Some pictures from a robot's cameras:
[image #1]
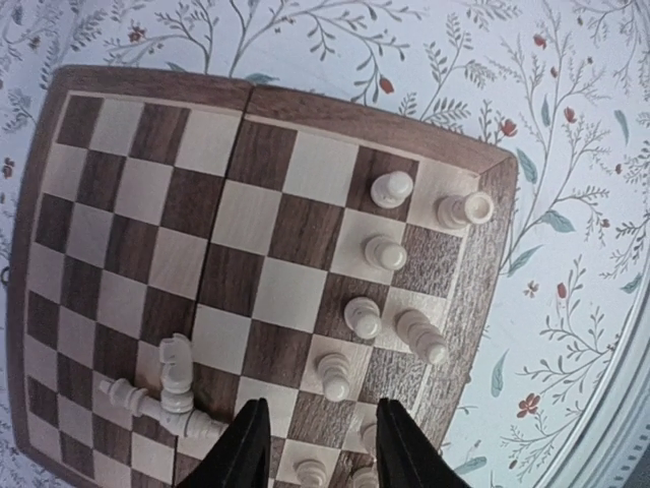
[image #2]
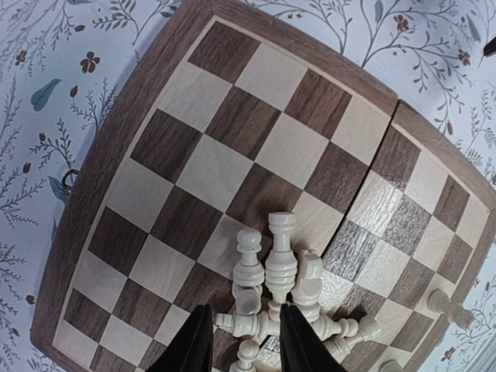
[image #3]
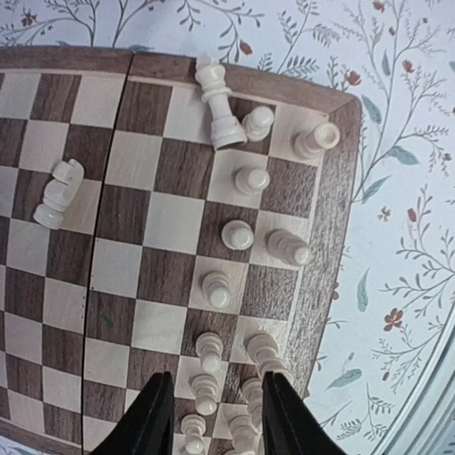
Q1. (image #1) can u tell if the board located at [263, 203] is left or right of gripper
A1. Left

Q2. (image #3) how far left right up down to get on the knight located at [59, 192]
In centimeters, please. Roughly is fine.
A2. Left by 8 cm / up by 3 cm

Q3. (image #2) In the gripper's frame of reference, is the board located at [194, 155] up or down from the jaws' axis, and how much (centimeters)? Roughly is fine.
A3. Up by 4 cm

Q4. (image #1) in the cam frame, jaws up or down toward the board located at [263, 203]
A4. Up

